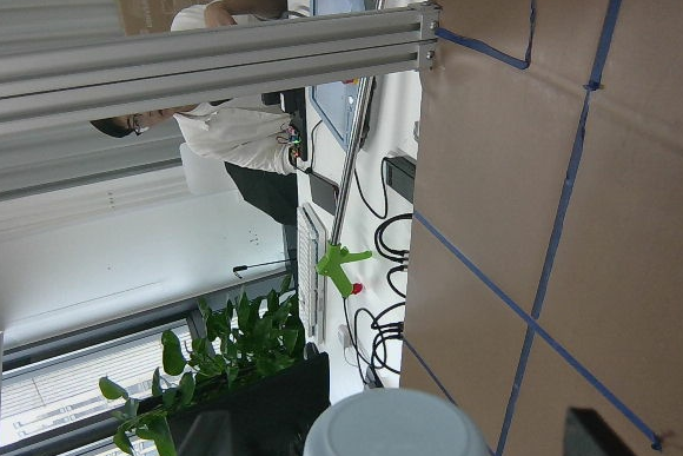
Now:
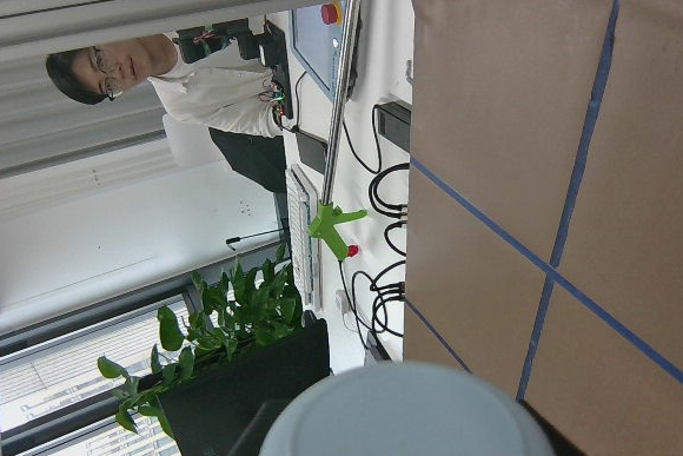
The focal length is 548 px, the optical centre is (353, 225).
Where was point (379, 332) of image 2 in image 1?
[378, 368]
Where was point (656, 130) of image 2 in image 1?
[617, 210]
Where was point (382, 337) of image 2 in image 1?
[380, 373]
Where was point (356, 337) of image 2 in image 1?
[355, 372]
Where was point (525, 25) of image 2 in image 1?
[514, 110]
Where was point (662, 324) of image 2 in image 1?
[622, 375]
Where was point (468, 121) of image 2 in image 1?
[464, 185]
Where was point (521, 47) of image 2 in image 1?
[510, 128]
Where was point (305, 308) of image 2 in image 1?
[308, 340]
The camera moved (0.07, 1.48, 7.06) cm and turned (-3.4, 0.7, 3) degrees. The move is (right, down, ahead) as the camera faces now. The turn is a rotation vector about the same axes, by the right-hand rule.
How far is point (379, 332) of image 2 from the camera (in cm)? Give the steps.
Same point in image 1: (378, 368)
Lens distortion: small
Corrected for the turn = (378, 368) rotated by (3.4, -0.7, -3) degrees = (378, 332)
Shift in x = 378 - 379 = -1 px, too small to triangulate
Depth by eye ≈ 112.0 cm
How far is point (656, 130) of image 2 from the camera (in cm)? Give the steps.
Same point in image 1: (617, 210)
Lens distortion: small
Corrected for the turn = (617, 210) rotated by (3.4, -0.7, -3) degrees = (608, 164)
Shift in x = 608 - 656 = -48 px
Pixels from centre = 608 - 353 = 255 px
Depth = (focal length · move right - pixels from centre · move ahead) / shift = (548 · 0.07 - 255 · 7.06) / (-48) = (38.36 - 1800.3) / (-48) = -1761.94 / (-48) = 36.7 cm
